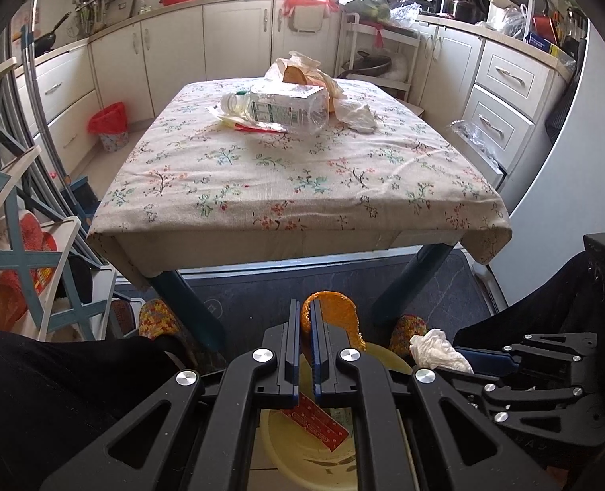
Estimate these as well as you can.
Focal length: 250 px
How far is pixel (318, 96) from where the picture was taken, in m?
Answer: The depth is 0.253 m.
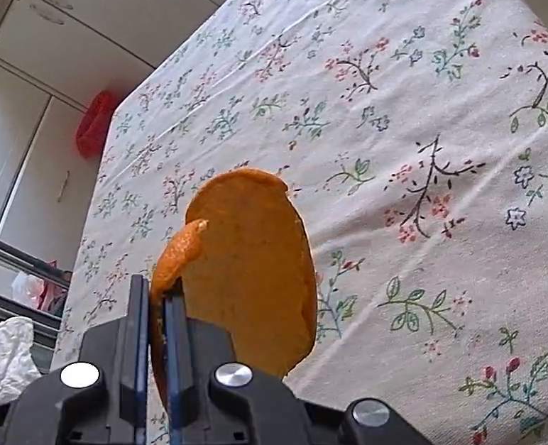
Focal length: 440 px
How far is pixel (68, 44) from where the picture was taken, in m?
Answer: The depth is 1.373 m.
